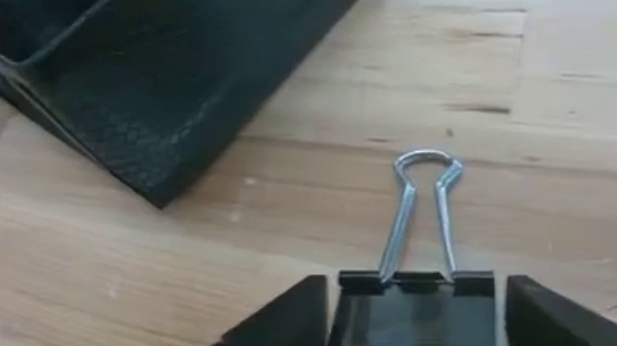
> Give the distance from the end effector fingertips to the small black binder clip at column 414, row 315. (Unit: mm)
5 mm
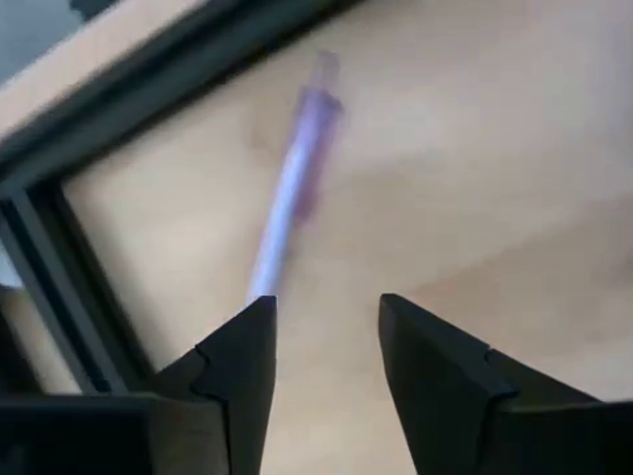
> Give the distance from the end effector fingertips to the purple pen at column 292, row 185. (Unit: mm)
58 mm
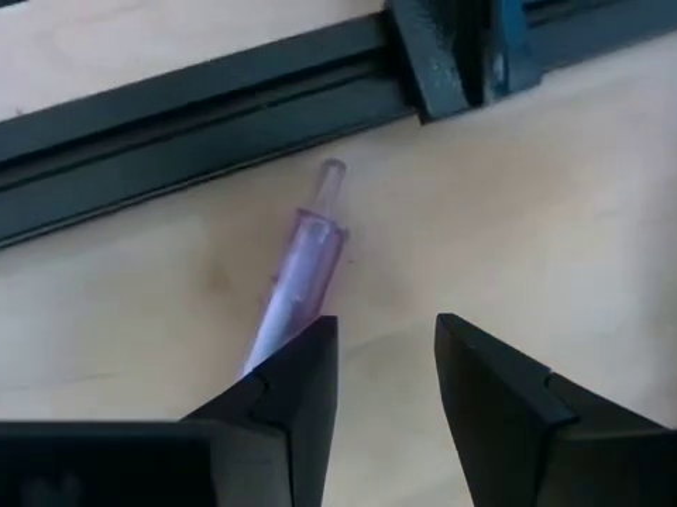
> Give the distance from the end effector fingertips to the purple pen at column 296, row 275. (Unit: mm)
27 mm
